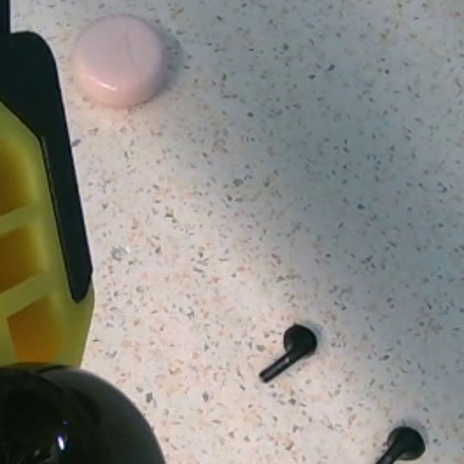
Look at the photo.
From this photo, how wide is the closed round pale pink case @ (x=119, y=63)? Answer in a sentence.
The breadth of the closed round pale pink case @ (x=119, y=63) is about 4.9 cm.

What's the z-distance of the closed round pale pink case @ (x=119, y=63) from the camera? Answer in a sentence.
Relative to the camera, the closed round pale pink case @ (x=119, y=63) sits at a depth of 34.1 cm.

